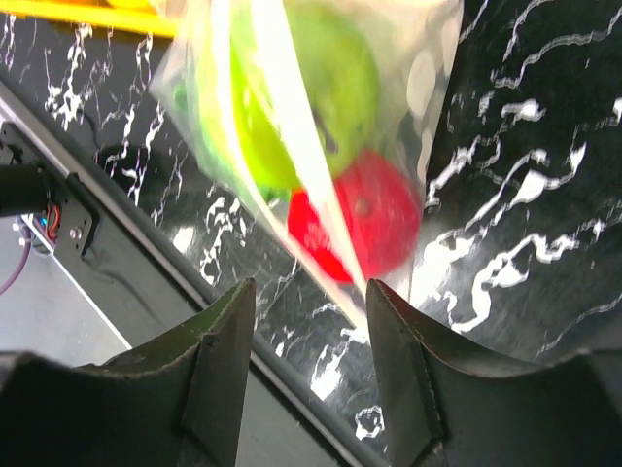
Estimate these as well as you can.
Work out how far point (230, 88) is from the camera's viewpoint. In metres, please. 0.150 m
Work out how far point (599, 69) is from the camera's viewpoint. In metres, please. 0.218 m
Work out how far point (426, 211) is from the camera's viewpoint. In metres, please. 0.280 m
